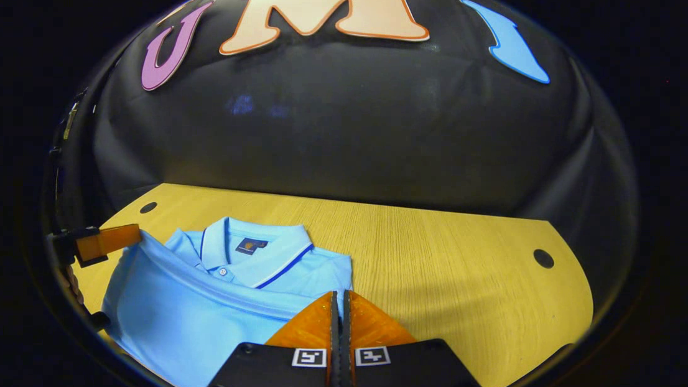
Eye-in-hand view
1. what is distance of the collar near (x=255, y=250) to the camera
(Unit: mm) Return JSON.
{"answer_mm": 249}
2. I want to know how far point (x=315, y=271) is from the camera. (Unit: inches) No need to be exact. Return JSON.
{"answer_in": 9}
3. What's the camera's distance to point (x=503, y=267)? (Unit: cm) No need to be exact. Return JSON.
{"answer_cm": 21}
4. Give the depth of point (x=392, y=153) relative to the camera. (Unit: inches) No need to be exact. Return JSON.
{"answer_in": 13}
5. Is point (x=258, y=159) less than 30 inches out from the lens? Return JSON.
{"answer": true}
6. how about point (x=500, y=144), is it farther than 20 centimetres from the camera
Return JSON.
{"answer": true}
